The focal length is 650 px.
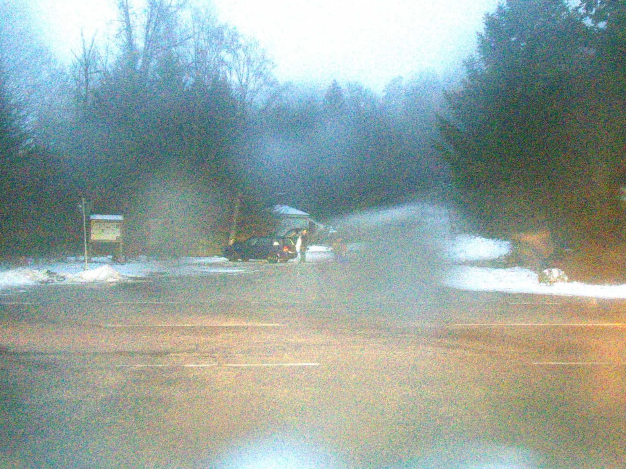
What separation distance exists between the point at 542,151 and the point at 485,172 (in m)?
3.21

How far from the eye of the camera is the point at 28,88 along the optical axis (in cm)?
2618

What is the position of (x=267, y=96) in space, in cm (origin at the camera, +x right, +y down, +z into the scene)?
(-282, -826, 4082)

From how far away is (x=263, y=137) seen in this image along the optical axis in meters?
40.1

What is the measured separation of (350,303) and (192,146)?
76.4 feet

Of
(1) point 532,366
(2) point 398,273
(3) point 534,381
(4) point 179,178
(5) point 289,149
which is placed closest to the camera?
(3) point 534,381

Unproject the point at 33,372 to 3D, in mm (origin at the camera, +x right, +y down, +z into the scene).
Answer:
(-3089, 1452, 7276)

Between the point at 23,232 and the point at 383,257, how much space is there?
74.7 ft

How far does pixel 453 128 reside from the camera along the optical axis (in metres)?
39.5

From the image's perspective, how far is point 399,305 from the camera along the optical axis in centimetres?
1412

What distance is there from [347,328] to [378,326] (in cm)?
55

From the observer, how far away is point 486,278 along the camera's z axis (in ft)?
84.9

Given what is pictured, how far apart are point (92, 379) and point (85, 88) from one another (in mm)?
29349

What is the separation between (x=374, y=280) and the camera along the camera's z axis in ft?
75.1

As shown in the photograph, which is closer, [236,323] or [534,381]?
[534,381]

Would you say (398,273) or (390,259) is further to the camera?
(390,259)

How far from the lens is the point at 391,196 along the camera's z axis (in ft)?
219

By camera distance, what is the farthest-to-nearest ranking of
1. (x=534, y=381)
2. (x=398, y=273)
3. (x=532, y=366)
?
1. (x=398, y=273)
2. (x=532, y=366)
3. (x=534, y=381)

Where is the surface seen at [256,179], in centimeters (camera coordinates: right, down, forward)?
(-381, -358, 4419)

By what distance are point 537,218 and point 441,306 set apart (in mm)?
23706

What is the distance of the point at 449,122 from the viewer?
1559 inches

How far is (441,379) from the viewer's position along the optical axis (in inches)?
271

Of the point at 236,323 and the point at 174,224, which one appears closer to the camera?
the point at 236,323
